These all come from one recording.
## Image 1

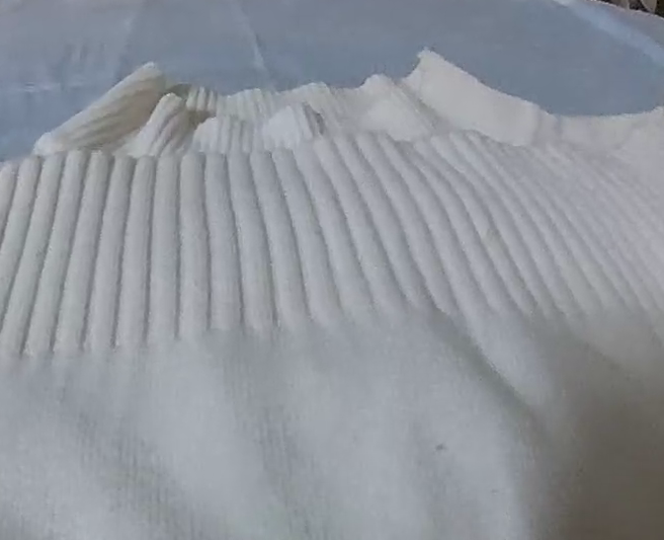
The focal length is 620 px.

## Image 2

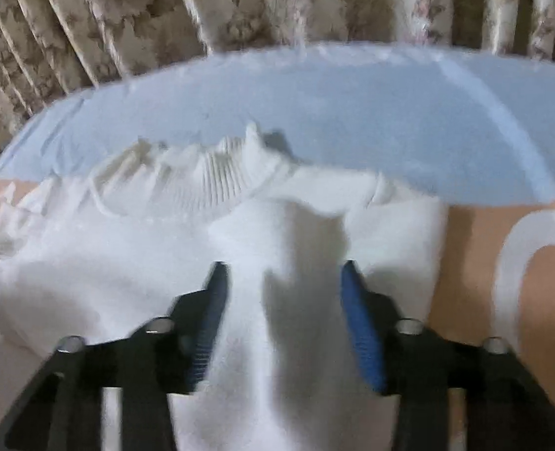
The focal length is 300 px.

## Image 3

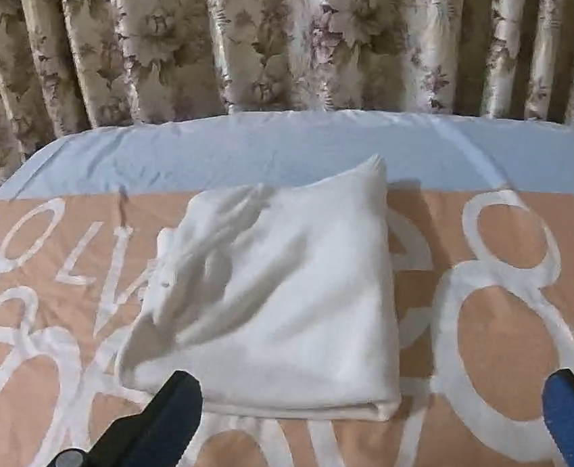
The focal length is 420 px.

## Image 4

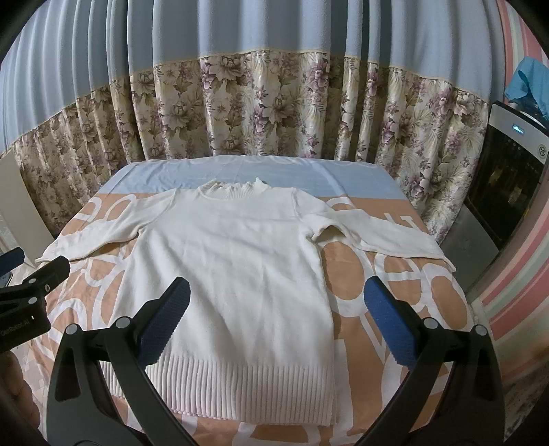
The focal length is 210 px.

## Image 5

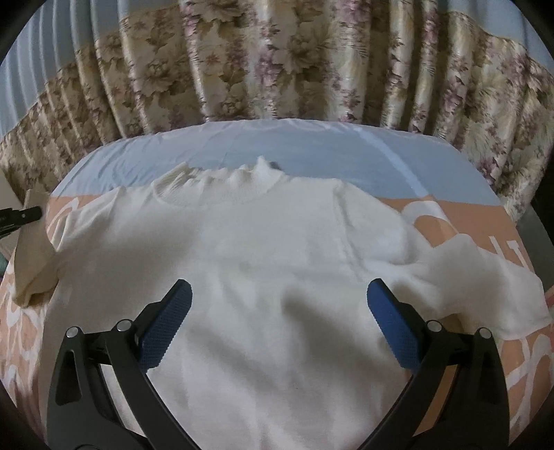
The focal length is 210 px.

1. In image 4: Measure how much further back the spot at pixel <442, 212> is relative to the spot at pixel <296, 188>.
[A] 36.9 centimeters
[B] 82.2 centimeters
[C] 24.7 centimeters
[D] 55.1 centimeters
[C] 24.7 centimeters
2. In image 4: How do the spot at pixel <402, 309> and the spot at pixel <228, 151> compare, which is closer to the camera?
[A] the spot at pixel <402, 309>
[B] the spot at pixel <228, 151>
[A] the spot at pixel <402, 309>
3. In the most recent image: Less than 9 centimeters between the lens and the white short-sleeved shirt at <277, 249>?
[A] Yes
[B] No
[B] No
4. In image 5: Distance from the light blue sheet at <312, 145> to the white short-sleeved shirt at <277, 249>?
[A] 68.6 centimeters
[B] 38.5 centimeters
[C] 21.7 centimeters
[C] 21.7 centimeters
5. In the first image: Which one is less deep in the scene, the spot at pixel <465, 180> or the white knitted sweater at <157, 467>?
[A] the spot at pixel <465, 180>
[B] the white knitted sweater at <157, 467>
[B] the white knitted sweater at <157, 467>
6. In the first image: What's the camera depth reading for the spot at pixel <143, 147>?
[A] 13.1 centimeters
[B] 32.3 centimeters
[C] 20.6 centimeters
[C] 20.6 centimeters
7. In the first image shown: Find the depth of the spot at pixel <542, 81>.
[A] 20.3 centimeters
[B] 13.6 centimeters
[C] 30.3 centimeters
[C] 30.3 centimeters
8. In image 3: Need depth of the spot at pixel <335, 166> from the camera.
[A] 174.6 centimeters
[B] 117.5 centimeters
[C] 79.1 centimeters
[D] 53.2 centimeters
[D] 53.2 centimeters
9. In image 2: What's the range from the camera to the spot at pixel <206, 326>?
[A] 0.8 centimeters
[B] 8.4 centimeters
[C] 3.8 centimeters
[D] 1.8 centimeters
[B] 8.4 centimeters
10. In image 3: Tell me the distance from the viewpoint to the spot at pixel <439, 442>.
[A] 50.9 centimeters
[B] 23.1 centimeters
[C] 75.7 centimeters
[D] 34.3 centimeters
[B] 23.1 centimeters
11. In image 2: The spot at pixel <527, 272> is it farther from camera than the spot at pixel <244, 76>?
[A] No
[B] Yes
[A] No
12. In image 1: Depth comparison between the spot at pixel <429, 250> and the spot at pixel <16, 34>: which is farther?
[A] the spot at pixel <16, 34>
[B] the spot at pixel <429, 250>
[A] the spot at pixel <16, 34>
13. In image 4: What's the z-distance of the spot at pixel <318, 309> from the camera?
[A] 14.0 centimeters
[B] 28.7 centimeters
[B] 28.7 centimeters
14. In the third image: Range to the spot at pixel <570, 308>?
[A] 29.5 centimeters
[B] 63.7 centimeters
[A] 29.5 centimeters
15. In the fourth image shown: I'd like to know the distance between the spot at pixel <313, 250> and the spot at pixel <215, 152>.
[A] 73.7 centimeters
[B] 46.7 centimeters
[A] 73.7 centimeters
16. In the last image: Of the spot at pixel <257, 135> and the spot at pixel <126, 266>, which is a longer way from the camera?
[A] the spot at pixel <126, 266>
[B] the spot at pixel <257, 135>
[B] the spot at pixel <257, 135>
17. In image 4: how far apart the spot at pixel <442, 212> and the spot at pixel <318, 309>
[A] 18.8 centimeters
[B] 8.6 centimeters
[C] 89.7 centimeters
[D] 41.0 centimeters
[C] 89.7 centimeters
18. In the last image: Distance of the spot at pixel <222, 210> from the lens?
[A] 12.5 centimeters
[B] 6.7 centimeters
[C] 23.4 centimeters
[C] 23.4 centimeters
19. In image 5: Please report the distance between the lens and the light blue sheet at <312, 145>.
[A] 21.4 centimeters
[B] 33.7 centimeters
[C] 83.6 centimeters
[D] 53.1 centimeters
[B] 33.7 centimeters
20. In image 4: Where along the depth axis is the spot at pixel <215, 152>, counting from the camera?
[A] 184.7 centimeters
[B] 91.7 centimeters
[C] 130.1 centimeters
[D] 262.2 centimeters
[B] 91.7 centimeters
